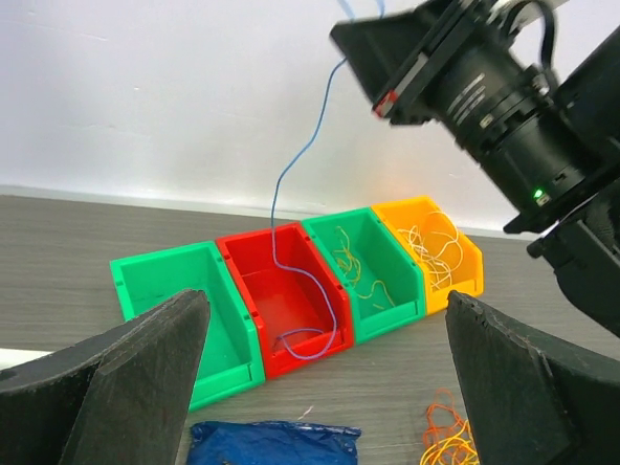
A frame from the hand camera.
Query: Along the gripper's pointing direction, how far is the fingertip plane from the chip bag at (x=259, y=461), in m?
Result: 0.017 meters
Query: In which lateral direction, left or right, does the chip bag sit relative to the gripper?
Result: left
